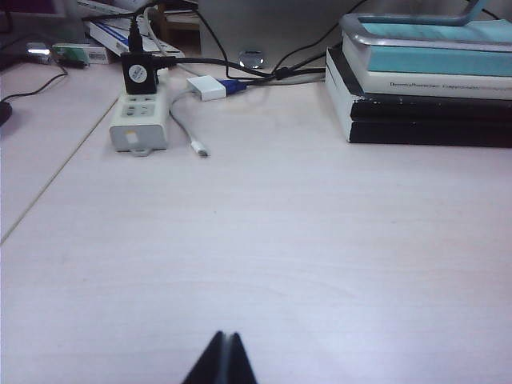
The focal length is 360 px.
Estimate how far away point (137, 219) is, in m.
0.318
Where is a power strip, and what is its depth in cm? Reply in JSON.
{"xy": [138, 126], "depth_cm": 38.6}
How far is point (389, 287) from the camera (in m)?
0.268
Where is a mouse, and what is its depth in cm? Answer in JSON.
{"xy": [6, 110], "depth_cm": 45.8}
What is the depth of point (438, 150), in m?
0.436
